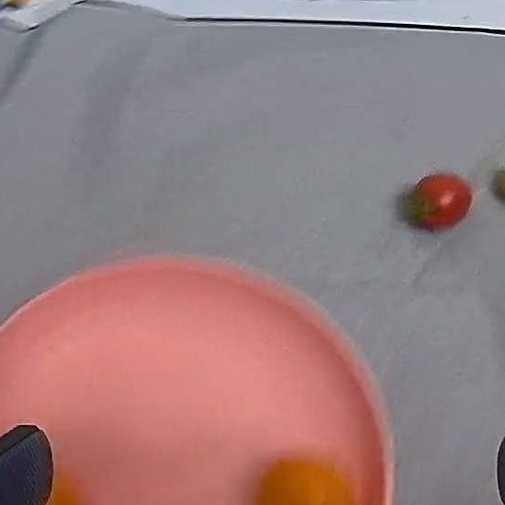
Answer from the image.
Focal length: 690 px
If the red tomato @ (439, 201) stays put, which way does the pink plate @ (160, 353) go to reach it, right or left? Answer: Right.
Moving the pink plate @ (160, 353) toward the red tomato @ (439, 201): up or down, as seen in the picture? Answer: Up.
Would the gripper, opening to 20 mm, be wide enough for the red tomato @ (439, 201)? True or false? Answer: False.
